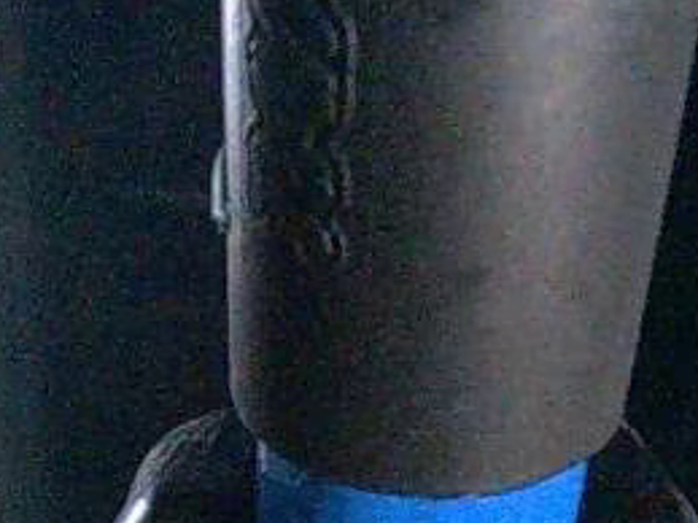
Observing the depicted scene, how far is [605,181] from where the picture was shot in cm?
6.0

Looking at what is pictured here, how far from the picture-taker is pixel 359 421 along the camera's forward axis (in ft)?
0.196

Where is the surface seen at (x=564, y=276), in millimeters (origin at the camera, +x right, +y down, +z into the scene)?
(11, 1, 60)

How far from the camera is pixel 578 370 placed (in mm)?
62

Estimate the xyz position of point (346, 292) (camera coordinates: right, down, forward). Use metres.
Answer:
(0.000, 0.002, 0.059)

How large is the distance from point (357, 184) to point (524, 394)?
15mm

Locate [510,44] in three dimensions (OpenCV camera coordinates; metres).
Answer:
(0.008, -0.011, 0.057)

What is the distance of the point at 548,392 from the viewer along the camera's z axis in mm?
61

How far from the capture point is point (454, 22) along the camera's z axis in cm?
5.7

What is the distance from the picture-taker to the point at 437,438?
0.059 meters

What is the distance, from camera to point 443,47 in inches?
2.24

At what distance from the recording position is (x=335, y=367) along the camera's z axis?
0.196 ft

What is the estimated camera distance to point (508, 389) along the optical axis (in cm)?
6.0
